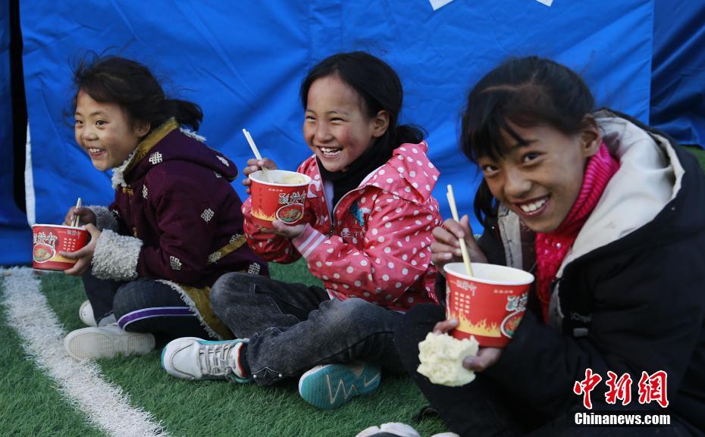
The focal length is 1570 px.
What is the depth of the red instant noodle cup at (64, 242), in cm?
330.3
